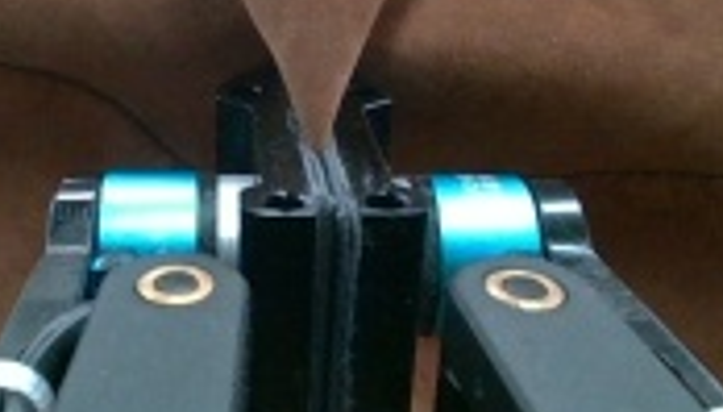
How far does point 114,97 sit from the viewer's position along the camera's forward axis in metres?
0.14

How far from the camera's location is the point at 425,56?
12.3 cm

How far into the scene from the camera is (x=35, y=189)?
145 mm

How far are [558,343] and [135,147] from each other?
88 millimetres

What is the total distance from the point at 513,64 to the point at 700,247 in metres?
0.05

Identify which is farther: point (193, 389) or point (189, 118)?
point (189, 118)

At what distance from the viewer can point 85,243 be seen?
0.282 ft

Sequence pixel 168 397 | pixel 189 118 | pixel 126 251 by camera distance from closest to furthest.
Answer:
pixel 168 397 → pixel 126 251 → pixel 189 118

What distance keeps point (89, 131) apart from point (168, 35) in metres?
0.03

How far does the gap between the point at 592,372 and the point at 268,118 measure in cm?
5.2

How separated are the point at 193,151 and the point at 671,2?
0.242ft

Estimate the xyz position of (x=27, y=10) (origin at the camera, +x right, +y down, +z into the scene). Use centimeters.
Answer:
(-5.0, -2.9, 12.7)

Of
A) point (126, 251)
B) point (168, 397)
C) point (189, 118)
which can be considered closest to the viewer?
point (168, 397)

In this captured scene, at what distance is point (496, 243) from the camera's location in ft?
0.30

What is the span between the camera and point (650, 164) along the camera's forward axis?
14.0cm

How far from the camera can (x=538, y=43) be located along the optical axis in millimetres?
126

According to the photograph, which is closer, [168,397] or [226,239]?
[168,397]

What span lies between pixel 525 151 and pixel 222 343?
0.08 m

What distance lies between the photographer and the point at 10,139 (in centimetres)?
14.4

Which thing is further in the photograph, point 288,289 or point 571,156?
point 571,156

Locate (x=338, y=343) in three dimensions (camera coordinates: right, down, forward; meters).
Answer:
(-0.003, 0.013, 0.092)

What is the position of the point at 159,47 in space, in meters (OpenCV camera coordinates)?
(-0.029, -0.023, 0.128)

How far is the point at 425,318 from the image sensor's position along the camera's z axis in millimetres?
93
